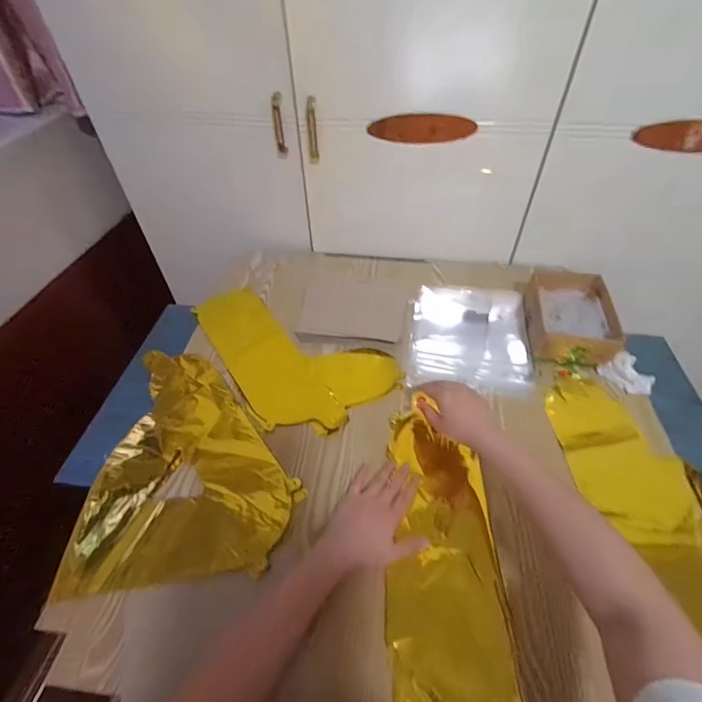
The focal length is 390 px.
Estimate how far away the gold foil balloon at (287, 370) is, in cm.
71.2
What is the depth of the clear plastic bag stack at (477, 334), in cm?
72.2
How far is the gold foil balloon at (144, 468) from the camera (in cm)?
56.8
